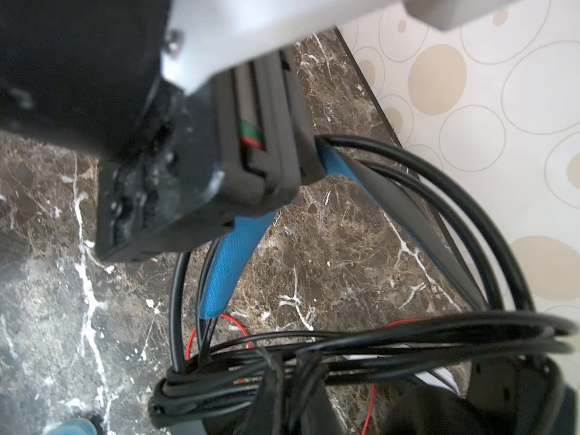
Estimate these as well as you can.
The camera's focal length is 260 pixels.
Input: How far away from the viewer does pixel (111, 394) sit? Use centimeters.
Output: About 29.6 cm from the camera.
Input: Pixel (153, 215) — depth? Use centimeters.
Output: Roughly 6.5 cm from the viewpoint.
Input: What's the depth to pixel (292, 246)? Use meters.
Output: Roughly 0.400 m from the viewpoint.
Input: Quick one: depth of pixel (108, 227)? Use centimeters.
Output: 8.0 cm.
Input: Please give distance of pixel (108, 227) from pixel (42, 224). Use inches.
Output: Close to 13.5 in.
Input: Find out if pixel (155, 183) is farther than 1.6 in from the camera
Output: yes
